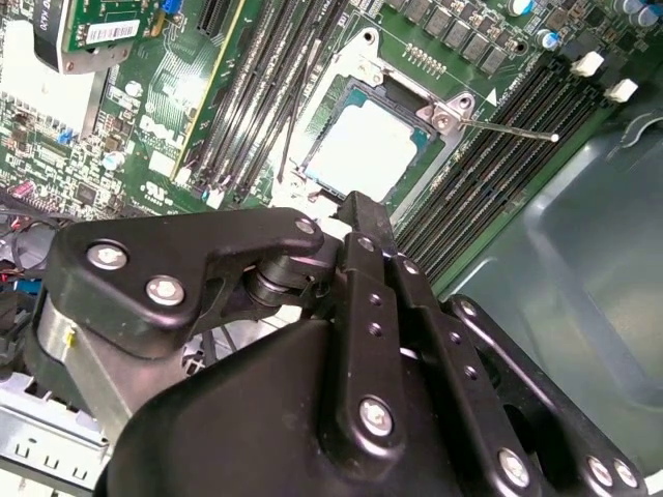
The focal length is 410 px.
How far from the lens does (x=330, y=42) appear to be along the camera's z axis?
7.56 inches

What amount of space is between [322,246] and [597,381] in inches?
4.22

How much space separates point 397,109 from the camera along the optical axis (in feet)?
0.659

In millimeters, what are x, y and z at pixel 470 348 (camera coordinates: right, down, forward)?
(32, 23, 93)

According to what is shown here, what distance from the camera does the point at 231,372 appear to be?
6.7 centimetres

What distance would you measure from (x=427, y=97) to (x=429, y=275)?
10.6 centimetres

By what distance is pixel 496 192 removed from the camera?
22.0cm

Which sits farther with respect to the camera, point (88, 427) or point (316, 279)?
point (88, 427)

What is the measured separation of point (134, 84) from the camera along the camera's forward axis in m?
0.211

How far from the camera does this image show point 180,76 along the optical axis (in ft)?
0.683

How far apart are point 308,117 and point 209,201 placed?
70 mm

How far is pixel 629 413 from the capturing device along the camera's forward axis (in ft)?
0.415

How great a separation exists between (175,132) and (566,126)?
20.2 centimetres

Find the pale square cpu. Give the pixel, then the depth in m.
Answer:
[363, 146], 0.209 m

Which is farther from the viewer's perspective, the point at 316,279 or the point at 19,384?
the point at 19,384

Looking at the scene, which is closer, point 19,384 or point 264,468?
point 264,468

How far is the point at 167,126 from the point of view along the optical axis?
8.79 inches

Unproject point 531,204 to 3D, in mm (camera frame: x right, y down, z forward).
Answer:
(110, -23, 223)
